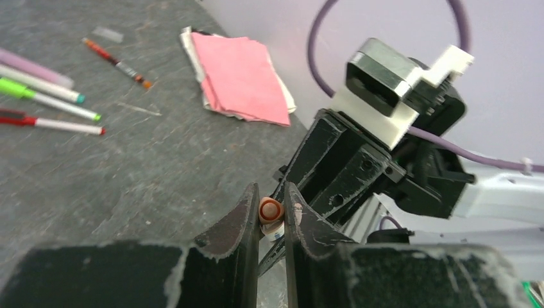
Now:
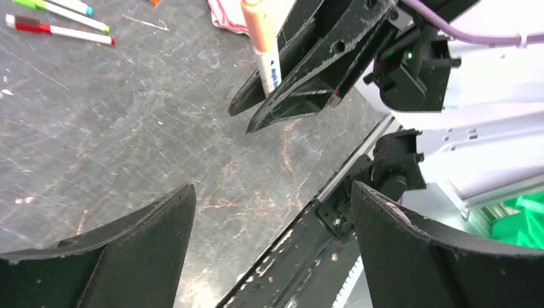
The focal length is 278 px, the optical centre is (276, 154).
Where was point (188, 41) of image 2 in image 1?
[180, 126]
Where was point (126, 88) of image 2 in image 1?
[113, 184]
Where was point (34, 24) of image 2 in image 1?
[18, 118]
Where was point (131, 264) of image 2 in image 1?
on the gripper
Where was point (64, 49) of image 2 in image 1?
[48, 143]
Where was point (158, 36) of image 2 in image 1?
[150, 123]
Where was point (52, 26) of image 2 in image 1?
[37, 118]
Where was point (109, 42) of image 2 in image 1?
[98, 132]
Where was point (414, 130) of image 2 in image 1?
[406, 230]
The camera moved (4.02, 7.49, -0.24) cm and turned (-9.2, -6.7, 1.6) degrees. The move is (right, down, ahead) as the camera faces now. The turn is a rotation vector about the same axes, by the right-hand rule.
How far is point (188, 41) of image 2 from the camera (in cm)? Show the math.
Match in image 1: (180, 126)
Lens distortion: small
With the camera's turn undone = (180, 126) rotated by (9.2, 6.7, -1.6) degrees = (212, 84)
Parallax in y = 84 − 41 = 43 px
Pixels from centre = 84 − 154 = -70 px
Depth = (focal length × move down − pixels from centre × move ahead) ÷ parallax = (278 × 7.49 − (-70) × (-0.24)) ÷ 43 = (2082.22 − 16.8) ÷ 43 = 2065.42 ÷ 43 = 48.0 cm
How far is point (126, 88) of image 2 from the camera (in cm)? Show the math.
Match in image 1: (113, 184)
Lens distortion: small
With the camera's turn undone = (113, 184) rotated by (9.2, 6.7, -1.6) degrees = (155, 143)
Parallax in y = 143 − 88 = 55 px
Pixels from centre = 143 − 154 = -11 px
Depth = (focal length × move down − pixels from centre × move ahead) ÷ parallax = (278 × 7.49 − (-11) × (-0.24)) ÷ 55 = (2082.22 − 2.64) ÷ 55 = 2079.58 ÷ 55 = 37.8 cm
